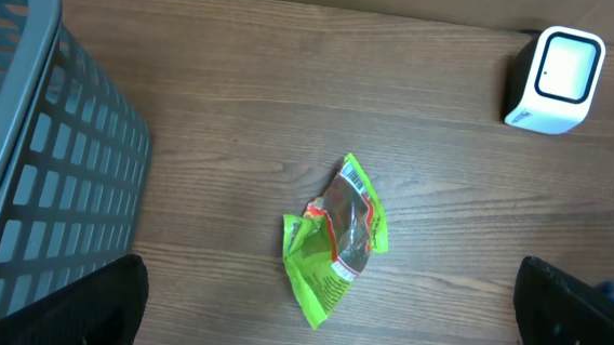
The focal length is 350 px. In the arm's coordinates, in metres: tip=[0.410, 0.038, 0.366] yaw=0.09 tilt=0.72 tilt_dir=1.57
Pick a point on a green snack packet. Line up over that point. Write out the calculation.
Green snack packet: at (333, 236)
Spot straight below the gripper: (304, 252)
Error right in the picture ≈ 0.033 m
Error up in the picture ≈ 0.019 m
Picture right, in the arm's axes = (cos(yaw), sin(yaw)) = (cos(0.09), sin(0.09)) = (0.996, 0.090)
Picture up, in the arm's axes = (-sin(yaw), cos(yaw)) = (-0.090, 0.996)
Move = error right × picture right + error up × picture up = 0.033 × (0.996, 0.090) + 0.019 × (-0.090, 0.996) = (0.031, 0.022) m
Target = tip + move = (0.410, 0.038) + (0.031, 0.022) = (0.441, 0.060) m
Length of the move = √(0.031² + 0.022²) = 0.038 m
Lined up already (within 0.02 m)? 0.038 ≥ 0.02, so no
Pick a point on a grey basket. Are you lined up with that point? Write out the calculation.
Grey basket: at (64, 135)
Spot straight below the gripper: (304, 252)
Error right in the picture ≈ -0.194 m
Error up in the picture ≈ 0.091 m
Picture right, in the arm's axes = (cos(yaw), sin(yaw)) = (cos(0.09), sin(0.09)) = (0.996, 0.090)
Picture up, in the arm's axes = (-sin(yaw), cos(yaw)) = (-0.090, 0.996)
Move = error right × picture right + error up × picture up = -0.194 × (0.996, 0.090) + 0.091 × (-0.090, 0.996) = (-0.201, 0.073) m
Target = tip + move = (0.410, 0.038) + (-0.201, 0.073) = (0.209, 0.111) m
Length of the move = √((-0.201)² + 0.073²) = 0.214 m
Lined up (within 0.02 m)? 0.214 ≥ 0.02, so no
